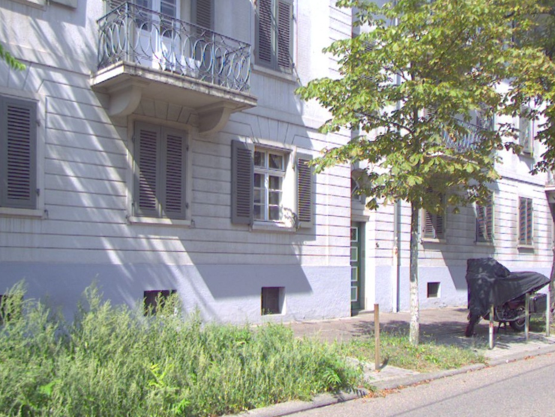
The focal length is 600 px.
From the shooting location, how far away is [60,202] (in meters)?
9.68

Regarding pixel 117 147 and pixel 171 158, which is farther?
pixel 171 158

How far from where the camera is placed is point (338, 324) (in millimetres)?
12976

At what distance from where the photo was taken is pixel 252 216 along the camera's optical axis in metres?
12.7

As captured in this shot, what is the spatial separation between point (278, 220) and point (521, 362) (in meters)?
6.01

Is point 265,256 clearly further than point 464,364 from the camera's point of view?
Yes

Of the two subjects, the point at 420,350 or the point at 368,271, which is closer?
the point at 420,350

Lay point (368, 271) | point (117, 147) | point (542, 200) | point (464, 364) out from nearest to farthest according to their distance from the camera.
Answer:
point (464, 364), point (117, 147), point (368, 271), point (542, 200)

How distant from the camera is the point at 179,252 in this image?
11.4 m

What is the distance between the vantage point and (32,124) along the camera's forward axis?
938 cm

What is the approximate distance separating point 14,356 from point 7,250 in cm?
403

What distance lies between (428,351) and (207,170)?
5.41m

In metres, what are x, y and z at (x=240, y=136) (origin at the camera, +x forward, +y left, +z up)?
(12.63, 0.79, 1.44)

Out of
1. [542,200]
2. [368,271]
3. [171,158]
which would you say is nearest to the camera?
[171,158]

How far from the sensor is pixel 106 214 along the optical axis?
10.3 metres

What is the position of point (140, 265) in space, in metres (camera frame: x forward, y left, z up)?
(10.67, 2.52, -0.99)

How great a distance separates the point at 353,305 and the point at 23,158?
9.77 metres

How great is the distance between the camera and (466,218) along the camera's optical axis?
2009 cm

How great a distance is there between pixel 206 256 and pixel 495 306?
5.43 metres

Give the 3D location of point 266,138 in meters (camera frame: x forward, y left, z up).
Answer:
(13.23, 0.26, 1.46)

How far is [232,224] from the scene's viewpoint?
40.7 ft

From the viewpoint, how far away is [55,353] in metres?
5.81

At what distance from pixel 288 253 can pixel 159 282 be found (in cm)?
356
